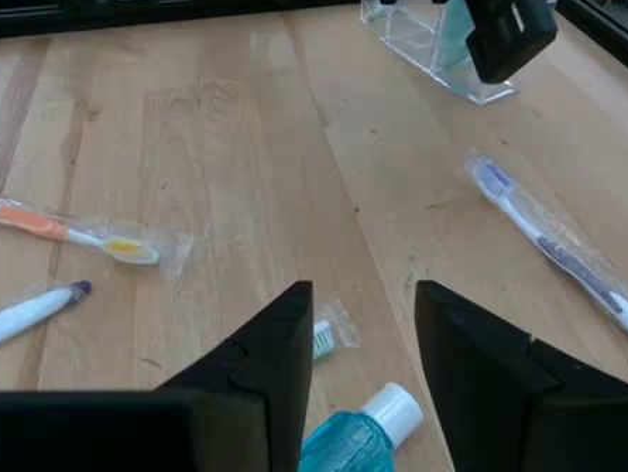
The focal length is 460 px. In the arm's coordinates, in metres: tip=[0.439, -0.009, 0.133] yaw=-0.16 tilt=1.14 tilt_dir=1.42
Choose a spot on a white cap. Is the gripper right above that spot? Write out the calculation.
White cap: pixel (394, 409)
Spot straight below the gripper: (353, 455)
Gap right in the picture ≈ 0.018 m
Gap up in the picture ≈ 0.018 m
Picture right, in the arm's axes = (cos(yaw), sin(yaw)) = (cos(-0.16), sin(-0.16)) = (0.987, -0.159)
Picture up, in the arm's axes = (-sin(yaw), cos(yaw)) = (0.159, 0.987)
Move = gap right · picture right + gap up · picture up = 0.018 · (0.987, -0.159) + 0.018 · (0.159, 0.987) = (0.021, 0.015) m
Target = tip + move = (0.439, -0.009) + (0.021, 0.015) = (0.460, 0.006) m
Distance to move = √(0.021² + 0.015²) = 0.026 m
Lined up (within 0.02 m)? 0.026 ≥ 0.02, so no
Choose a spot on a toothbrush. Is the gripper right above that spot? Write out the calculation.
Toothbrush: pixel (2, 211)
Spot straight below the gripper: (353, 455)
Gap right in the picture ≈ -0.220 m
Gap up in the picture ≈ 0.145 m
Picture right, in the arm's axes = (cos(yaw), sin(yaw)) = (cos(-0.16), sin(-0.16)) = (0.987, -0.159)
Picture up, in the arm's axes = (-sin(yaw), cos(yaw)) = (0.159, 0.987)
Move = gap right · picture right + gap up · picture up = -0.220 · (0.987, -0.159) + 0.145 · (0.159, 0.987) = (-0.194, 0.178) m
Target = tip + move = (0.439, -0.009) + (-0.194, 0.178) = (0.245, 0.169) m
Distance to move = √((-0.194)² + 0.178²) = 0.263 m
Lined up (within 0.02 m)? 0.263 ≥ 0.02, so no
